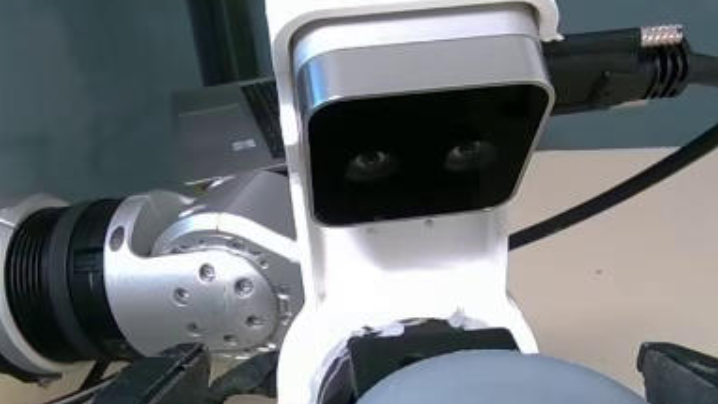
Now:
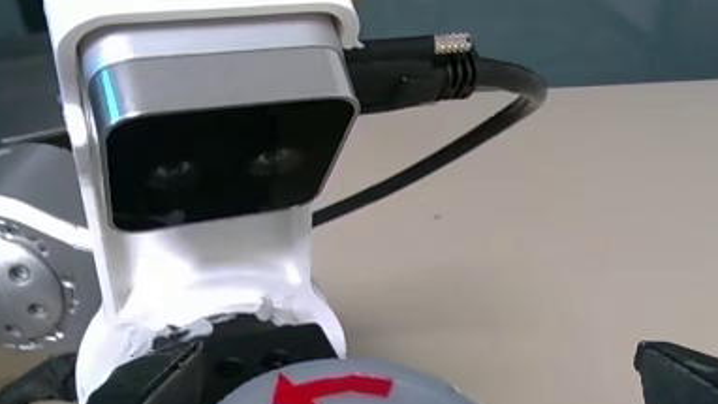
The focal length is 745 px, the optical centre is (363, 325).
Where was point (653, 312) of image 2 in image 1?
out of view
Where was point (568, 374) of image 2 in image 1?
out of view
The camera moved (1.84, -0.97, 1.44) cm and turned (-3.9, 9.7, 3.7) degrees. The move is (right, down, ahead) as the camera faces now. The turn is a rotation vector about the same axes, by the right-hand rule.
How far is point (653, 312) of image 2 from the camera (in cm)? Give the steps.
Same point in image 1: out of view, so can't triangulate
Depth by eye ~ 41.6 cm
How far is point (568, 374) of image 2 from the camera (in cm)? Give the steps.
Same point in image 1: out of view, so can't triangulate
Depth by eye ~ 38.0 cm
